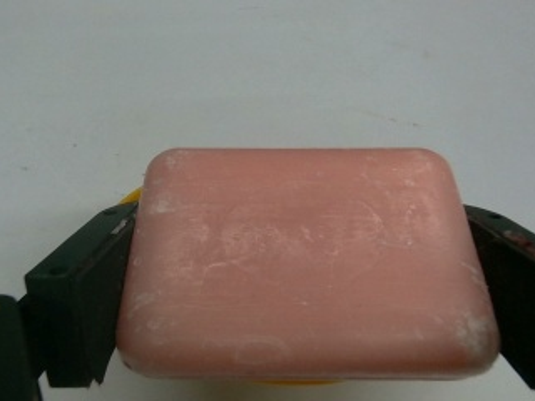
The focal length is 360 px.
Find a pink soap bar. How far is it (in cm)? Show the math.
Location: (305, 274)
Edges: (129, 263), (478, 263)
Span in pixels = 478 - 129 = 349 px
Physical span ≈ 7.3 cm
Distance = focal length * physical span / span in pixels = 360 * 7.3 / 349 = 7.5 cm
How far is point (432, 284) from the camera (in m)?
0.07
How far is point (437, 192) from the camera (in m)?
0.08
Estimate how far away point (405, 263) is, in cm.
7.3
